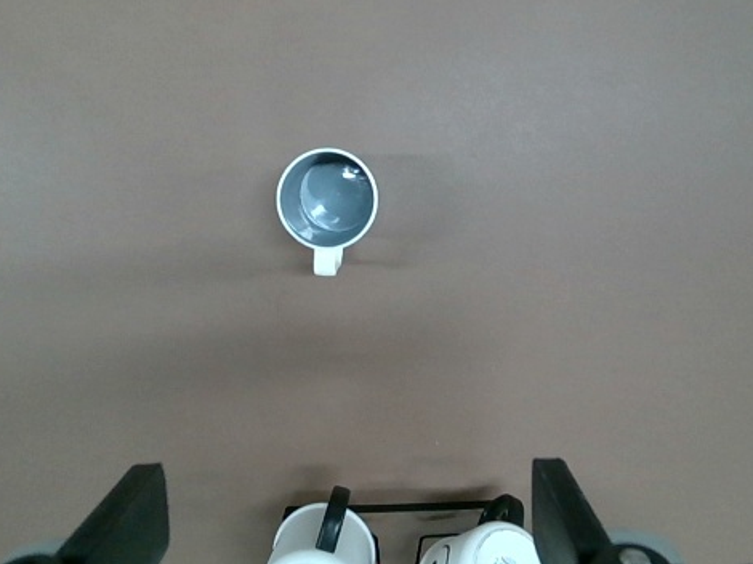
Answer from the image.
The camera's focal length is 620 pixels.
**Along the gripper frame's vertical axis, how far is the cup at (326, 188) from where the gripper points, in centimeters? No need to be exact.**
up 6 centimeters

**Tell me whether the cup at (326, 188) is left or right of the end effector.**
left

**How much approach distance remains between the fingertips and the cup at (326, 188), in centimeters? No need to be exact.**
44 centimeters

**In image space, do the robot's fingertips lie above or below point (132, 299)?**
below

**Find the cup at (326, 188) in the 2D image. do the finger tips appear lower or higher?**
lower

